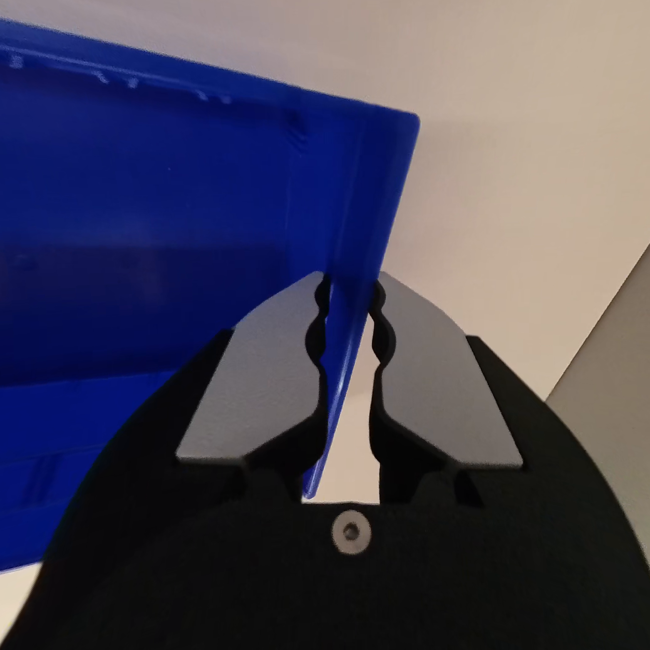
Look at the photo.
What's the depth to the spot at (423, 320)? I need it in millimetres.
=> Close to 95 millimetres.
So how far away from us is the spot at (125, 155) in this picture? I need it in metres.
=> Roughly 0.152 metres.
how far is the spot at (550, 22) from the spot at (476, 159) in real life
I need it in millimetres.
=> It's about 72 millimetres.
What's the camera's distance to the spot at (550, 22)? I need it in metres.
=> It's about 0.154 metres away.
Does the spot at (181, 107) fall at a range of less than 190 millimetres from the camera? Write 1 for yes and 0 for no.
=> 1
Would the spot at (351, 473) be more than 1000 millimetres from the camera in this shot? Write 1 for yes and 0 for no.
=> 0
